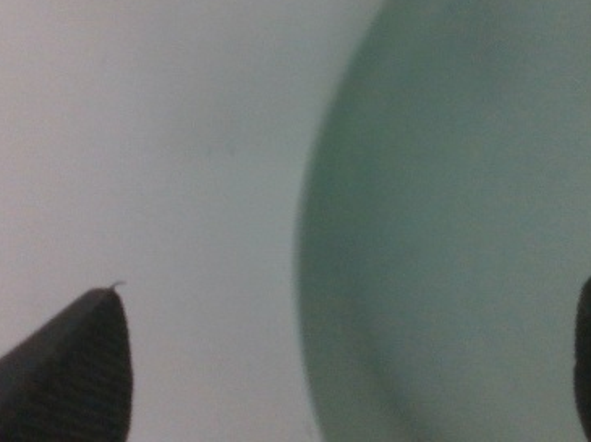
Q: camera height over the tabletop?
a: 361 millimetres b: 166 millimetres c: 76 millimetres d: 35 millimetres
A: b
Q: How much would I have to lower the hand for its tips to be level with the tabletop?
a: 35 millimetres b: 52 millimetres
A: b
